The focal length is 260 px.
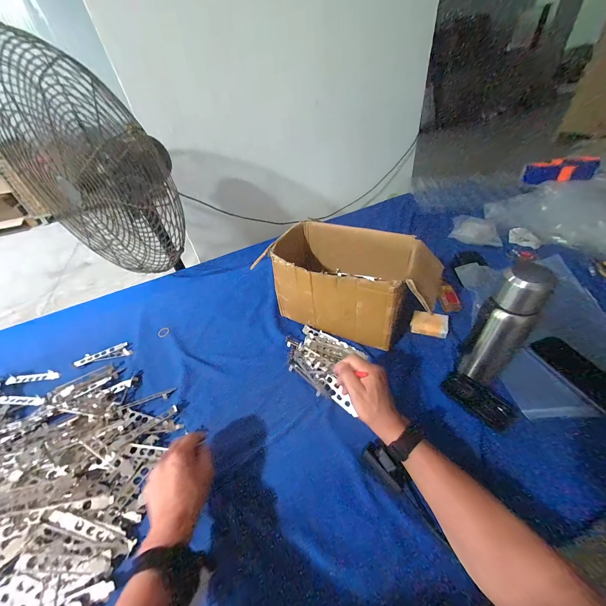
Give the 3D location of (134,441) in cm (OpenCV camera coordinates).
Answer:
(-31.6, 26.0, 49.1)

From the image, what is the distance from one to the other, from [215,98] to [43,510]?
1.366 meters

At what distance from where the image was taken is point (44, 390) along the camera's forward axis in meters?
0.631

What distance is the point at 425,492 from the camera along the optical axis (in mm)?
357

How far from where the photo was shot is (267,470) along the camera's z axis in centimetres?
44.6

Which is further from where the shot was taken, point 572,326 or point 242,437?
point 572,326

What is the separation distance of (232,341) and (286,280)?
0.231 metres

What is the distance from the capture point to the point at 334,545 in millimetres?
381

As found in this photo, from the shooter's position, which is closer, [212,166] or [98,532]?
[98,532]

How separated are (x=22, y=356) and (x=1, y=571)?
1.932 ft

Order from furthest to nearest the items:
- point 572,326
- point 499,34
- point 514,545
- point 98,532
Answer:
point 499,34, point 572,326, point 98,532, point 514,545

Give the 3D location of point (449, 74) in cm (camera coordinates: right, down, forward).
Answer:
(64.8, -101.2, 116.2)

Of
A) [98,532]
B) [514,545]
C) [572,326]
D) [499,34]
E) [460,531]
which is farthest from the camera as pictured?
[499,34]

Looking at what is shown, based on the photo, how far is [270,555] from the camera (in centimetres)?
37.9

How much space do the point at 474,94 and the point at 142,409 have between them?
1.553m

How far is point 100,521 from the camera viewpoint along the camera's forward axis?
1.315 feet

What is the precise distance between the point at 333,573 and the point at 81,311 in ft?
3.405

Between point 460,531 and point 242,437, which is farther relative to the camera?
point 242,437

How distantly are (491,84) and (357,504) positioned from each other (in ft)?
4.606

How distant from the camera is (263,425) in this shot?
496 millimetres

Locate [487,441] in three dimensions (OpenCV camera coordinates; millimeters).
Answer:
(315, 236, 446)

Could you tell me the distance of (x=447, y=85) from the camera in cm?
118.4

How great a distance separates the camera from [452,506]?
1.088 ft
